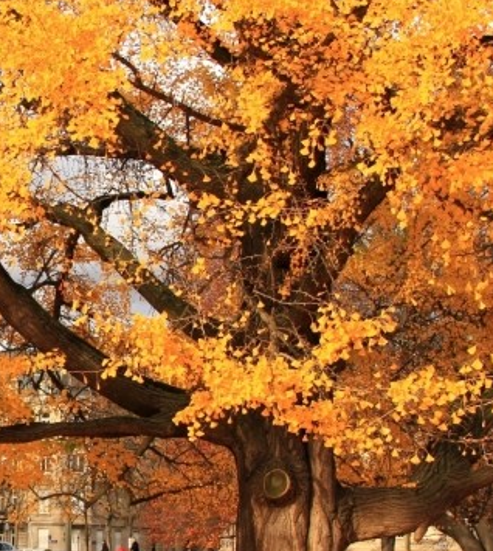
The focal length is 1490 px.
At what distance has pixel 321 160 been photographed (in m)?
17.1

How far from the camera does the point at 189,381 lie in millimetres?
14612

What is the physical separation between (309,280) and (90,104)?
3.88 metres

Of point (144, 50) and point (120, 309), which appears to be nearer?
point (144, 50)

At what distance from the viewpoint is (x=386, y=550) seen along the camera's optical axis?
235 ft

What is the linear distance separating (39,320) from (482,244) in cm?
526

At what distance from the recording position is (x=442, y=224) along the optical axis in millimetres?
16133

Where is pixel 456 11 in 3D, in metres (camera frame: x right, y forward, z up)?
(1.88, 13.46, 2.35)

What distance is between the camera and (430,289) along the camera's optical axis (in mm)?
18827

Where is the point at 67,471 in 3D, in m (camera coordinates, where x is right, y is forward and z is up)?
(-3.93, 32.47, -4.28)

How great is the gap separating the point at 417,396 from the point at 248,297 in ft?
8.92

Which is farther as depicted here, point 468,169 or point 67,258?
point 67,258

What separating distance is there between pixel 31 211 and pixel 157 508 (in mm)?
43814

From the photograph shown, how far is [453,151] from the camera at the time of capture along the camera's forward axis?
15102mm

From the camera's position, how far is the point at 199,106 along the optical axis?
19.6 m

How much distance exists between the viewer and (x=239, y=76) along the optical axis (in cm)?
1564

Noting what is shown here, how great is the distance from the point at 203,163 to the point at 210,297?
4002 millimetres

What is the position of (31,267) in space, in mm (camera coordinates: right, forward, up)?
(-3009, 20934, 106)

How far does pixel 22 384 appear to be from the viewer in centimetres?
2040

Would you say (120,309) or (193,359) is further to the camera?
(120,309)

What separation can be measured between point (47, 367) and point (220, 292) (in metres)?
3.53

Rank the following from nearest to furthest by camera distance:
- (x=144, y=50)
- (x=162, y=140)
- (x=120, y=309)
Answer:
(x=144, y=50) < (x=162, y=140) < (x=120, y=309)

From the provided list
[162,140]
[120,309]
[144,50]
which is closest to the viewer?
[144,50]
